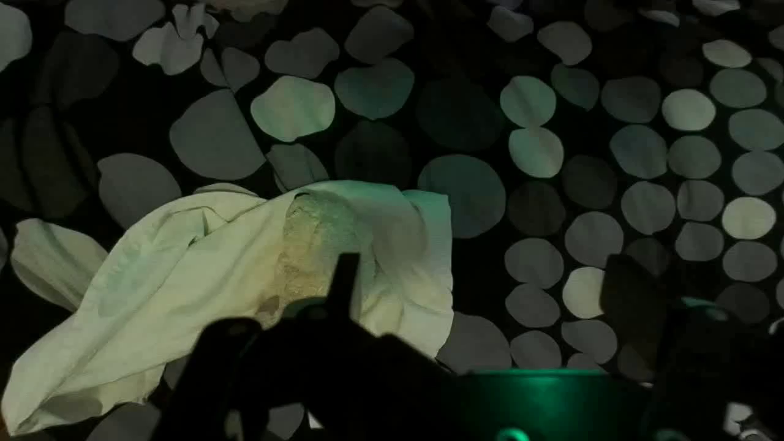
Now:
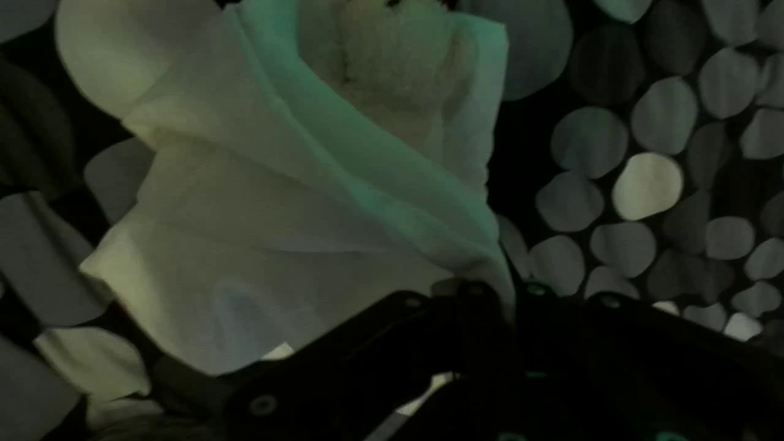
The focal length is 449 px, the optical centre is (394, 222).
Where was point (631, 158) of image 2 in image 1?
[572, 272]
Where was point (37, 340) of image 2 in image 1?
hidden
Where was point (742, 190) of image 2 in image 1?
[687, 288]
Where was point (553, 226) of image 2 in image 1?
[524, 324]
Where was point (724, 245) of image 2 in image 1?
hidden
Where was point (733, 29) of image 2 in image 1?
[644, 167]
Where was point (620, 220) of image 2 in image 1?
[577, 319]
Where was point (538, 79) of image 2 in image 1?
[485, 223]
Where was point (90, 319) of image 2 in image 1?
hidden
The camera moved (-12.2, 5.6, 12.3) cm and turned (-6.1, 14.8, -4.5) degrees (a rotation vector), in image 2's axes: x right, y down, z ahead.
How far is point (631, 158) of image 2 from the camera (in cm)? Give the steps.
Match in image 1: (572, 272)
Lens distortion: small
With the camera's turn undone = (572, 272) rotated by (6.1, -14.8, 4.5) degrees = (445, 231)
Shift in x = 445 - 631 = -186 px
Pixels from centre = 445 - 394 = 51 px
Depth = (focal length * move right - pixels from centre * move ahead) / shift = (449 * (-12.2) - 51 * 12.3) / (-186) = (-5477.8 - 627.3) / (-186) = -6105.1 / (-186) = 32.8 cm
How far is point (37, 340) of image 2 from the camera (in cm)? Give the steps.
Match in image 1: hidden, so can't triangulate
Depth by eye: about 32.4 cm
